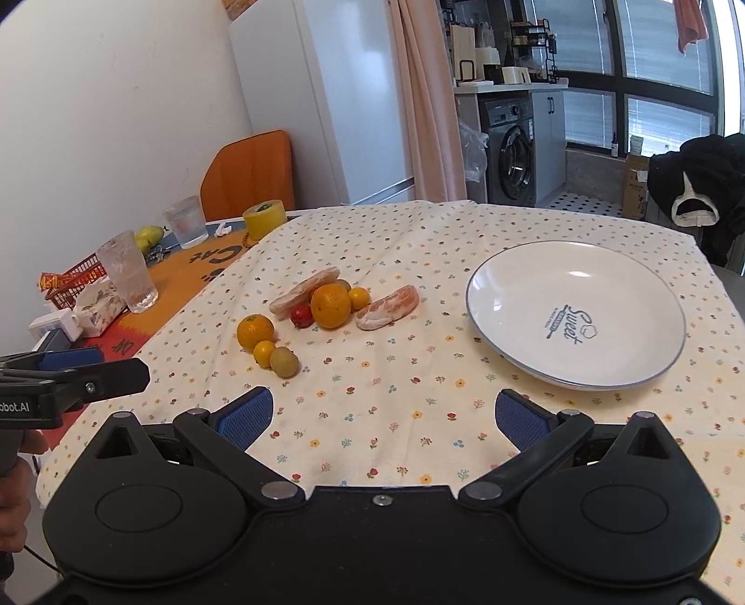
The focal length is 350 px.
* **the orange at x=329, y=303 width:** 1.6 inches
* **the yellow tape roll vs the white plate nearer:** the white plate
